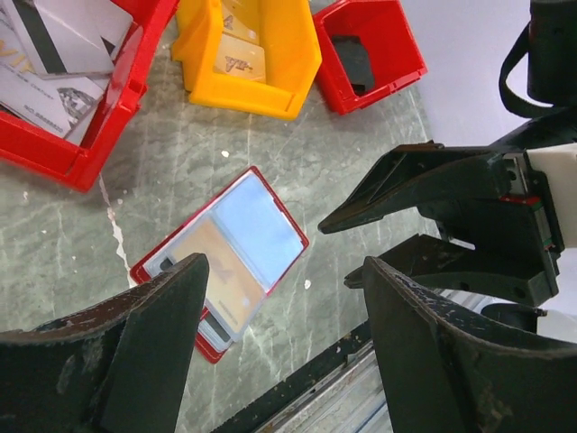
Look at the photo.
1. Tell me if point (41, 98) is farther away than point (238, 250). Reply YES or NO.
NO
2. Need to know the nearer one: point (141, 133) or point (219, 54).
I'd say point (141, 133).
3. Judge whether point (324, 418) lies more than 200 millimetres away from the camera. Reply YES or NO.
YES
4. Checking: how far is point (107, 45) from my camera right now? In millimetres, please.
About 274 millimetres.
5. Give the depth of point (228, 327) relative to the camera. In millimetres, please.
It's 281 millimetres away.
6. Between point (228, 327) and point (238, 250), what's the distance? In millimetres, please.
Roughly 69 millimetres in a straight line.
